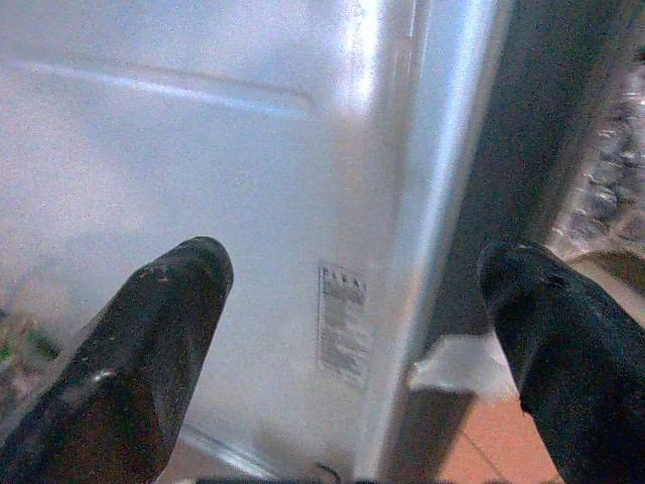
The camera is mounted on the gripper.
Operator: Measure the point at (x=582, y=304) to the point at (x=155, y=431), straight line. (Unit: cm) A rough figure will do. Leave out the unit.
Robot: 8
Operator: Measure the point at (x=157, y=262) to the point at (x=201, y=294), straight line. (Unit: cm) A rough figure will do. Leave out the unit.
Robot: 1
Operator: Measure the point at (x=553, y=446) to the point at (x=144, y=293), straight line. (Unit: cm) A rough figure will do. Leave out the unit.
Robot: 8
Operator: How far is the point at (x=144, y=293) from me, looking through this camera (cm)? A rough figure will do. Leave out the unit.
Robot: 7
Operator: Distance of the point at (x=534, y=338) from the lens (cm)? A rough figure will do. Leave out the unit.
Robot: 8
